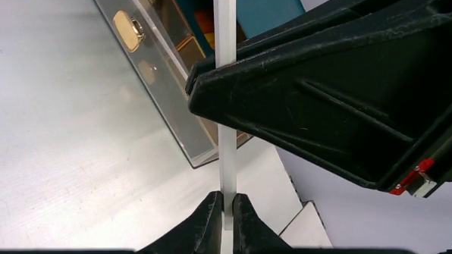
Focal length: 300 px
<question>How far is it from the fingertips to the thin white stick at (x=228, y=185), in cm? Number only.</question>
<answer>1.1</answer>
